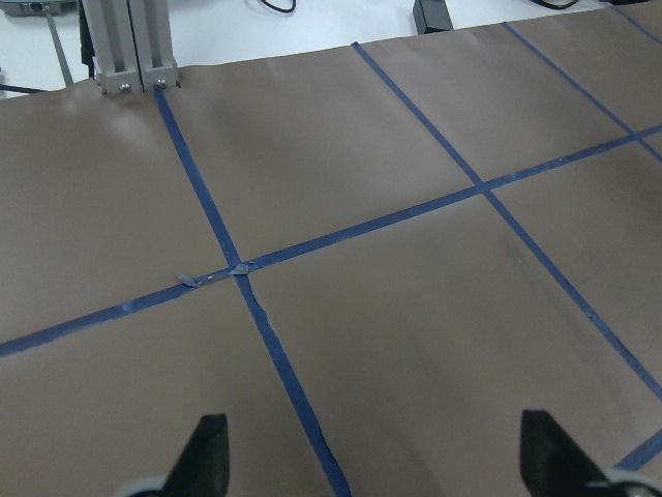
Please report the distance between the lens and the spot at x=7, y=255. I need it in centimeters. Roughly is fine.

It's 33 cm away.

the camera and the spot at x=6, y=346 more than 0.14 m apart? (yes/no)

Yes.

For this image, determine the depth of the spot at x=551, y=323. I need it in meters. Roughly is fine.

Maybe 0.37 m.

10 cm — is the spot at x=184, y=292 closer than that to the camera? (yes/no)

No.

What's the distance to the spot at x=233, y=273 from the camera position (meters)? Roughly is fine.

0.35 m from the camera.

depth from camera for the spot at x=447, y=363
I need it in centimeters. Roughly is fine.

About 34 cm from the camera.

